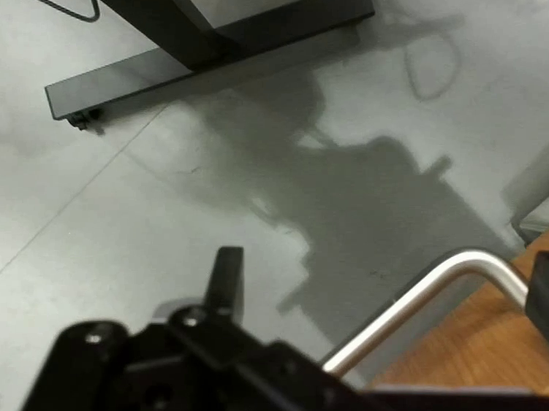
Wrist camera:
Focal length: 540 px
farther from camera (the spot at pixel 206,318 vs the spot at pixel 81,6):
spot at pixel 81,6
the spot at pixel 42,301 camera depth (centimetres):
110.3
range to the spot at pixel 97,95 (centimetres):
98.8
measured distance the spot at pixel 206,318 to the spot at pixel 174,141 (centimetres):
97.0
camera depth of the spot at pixel 174,141 (centimetres):
105.6
